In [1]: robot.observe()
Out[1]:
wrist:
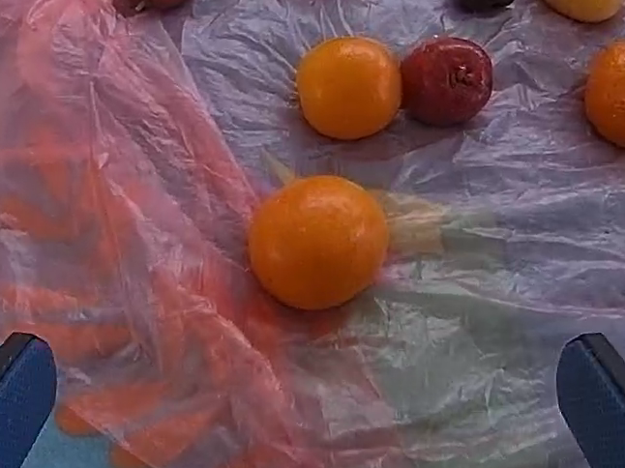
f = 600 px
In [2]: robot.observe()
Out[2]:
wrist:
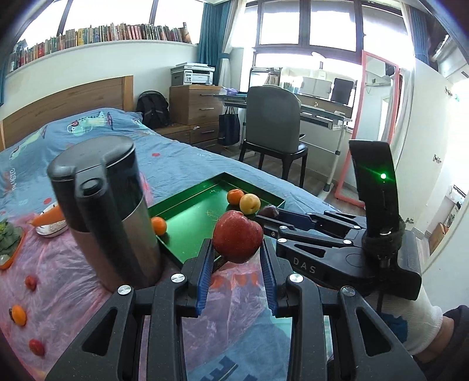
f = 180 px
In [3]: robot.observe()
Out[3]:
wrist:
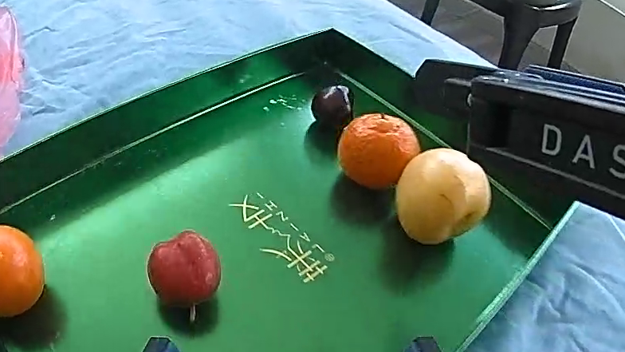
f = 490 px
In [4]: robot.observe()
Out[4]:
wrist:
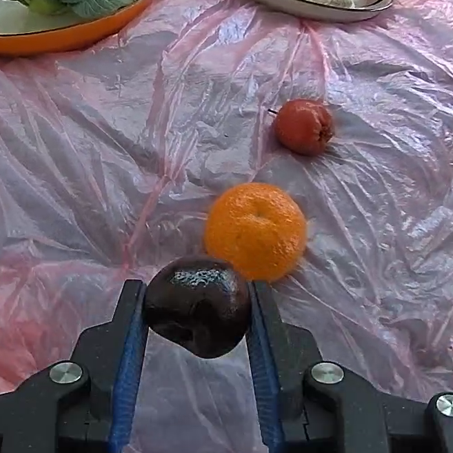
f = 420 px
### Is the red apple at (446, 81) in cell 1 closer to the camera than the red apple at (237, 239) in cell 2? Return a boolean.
false

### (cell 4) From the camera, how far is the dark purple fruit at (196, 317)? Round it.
around 10 cm

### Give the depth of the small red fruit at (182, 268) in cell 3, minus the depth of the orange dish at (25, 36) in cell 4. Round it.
-5 cm

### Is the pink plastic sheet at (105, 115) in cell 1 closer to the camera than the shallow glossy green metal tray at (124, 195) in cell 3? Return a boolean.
true

